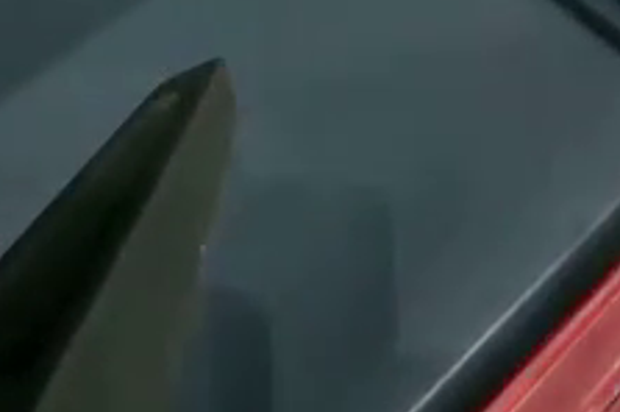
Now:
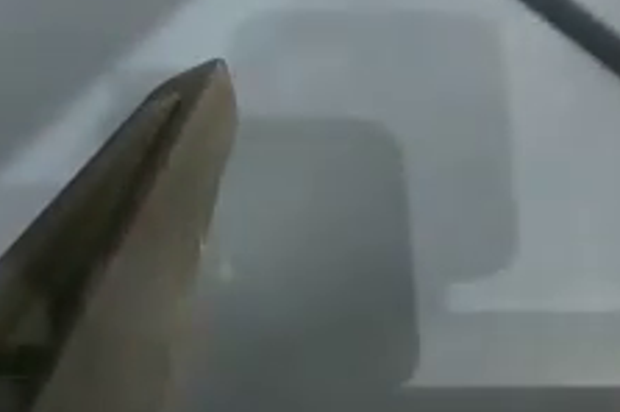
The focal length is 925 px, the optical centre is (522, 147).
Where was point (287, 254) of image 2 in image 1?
[306, 65]
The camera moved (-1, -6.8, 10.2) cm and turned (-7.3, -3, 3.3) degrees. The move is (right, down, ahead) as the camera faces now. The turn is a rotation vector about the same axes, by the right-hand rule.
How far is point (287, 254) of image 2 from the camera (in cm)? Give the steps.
In image 1: (306, 65)
Lens distortion: small
Corrected for the turn = (306, 65) rotated by (7.3, 3, -3.3) degrees = (345, -43)
Shift in y = -43 - 254 = -297 px
Pixels from centre = -43 - 147 = -190 px
Depth = (focal length * move down - pixels from centre * move ahead) / shift = (925 * (-6.8) - (-190) * 10.2) / (-297) = (-6290 - (-1938)) / (-297) = -4352 / (-297) = 14.7 cm
